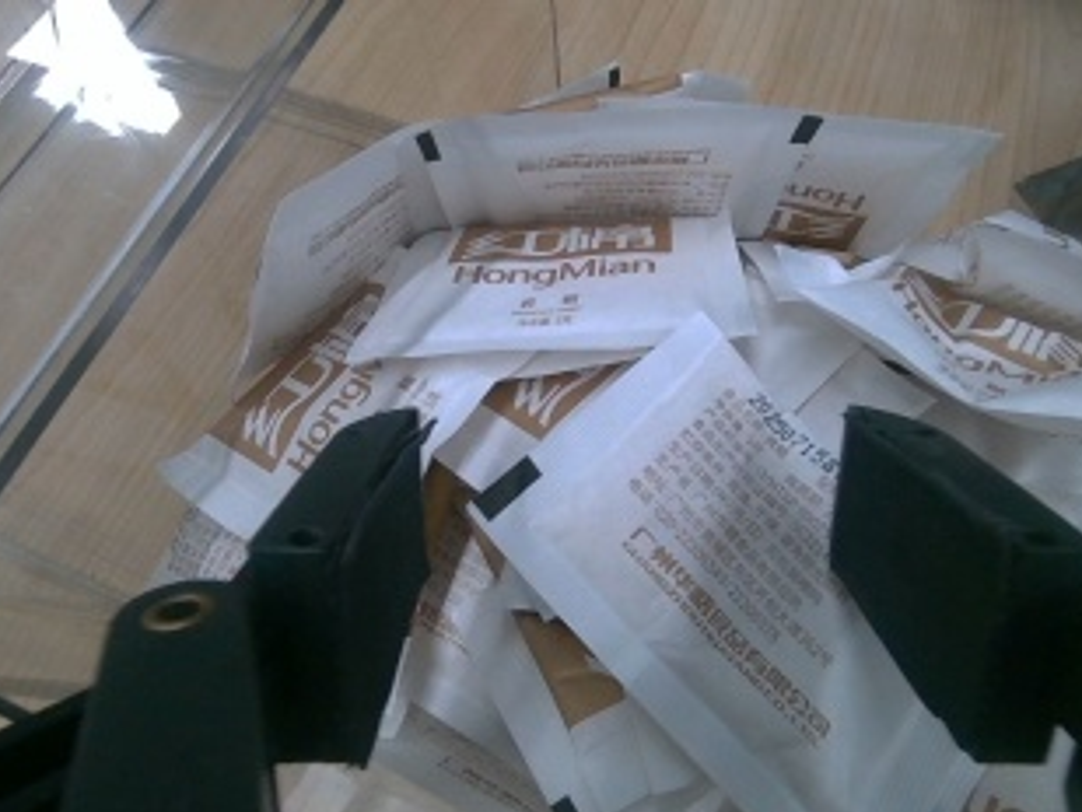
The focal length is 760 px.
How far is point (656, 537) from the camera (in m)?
0.105
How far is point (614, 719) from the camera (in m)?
0.112
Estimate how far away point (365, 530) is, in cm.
7.5
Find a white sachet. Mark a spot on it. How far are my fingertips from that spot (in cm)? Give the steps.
Where the fingertips would meet: at (615, 470), depth: about 11.4 cm
White sachet: at (660, 530), depth: about 10.6 cm
Forward = object depth - fingertip depth = 10.6 - 11.4 = -0.8 cm
Right of the fingertips: about 0.6 cm
Down from the fingertips: about 0.8 cm
Straight-line distance = sqrt(forward^2 + right^2 + down^2) = sqrt((-0.8)^2 + 0.6^2 + 0.8^2) = 1.3 cm
